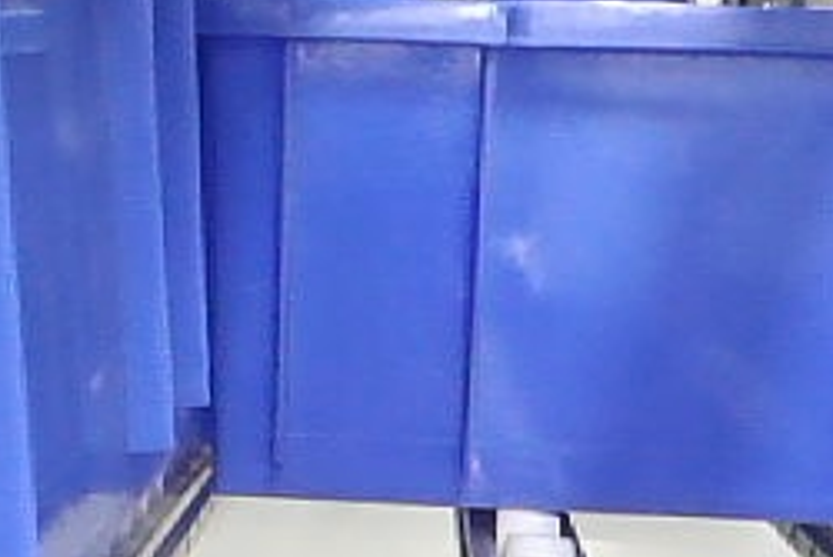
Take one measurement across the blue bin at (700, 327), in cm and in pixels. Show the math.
True size: about 17.5 cm
Edge pixels: (692, 512), (714, 12)
Size in the image = sqrt((714 - 692)^2 + (512 - 12)^2) = 500 px
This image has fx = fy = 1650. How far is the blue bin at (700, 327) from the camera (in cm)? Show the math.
Distance from the camera = focal length * true size / size in the image = 1650 * 17.5 / 500 = 57.8 cm
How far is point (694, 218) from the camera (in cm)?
57.6
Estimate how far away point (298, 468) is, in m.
0.579
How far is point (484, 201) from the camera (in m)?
0.572
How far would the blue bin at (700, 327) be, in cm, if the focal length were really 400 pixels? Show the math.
Distance from the camera = focal length * true size / size in the image = 400 * 17.5 / 500 = 14.0 cm
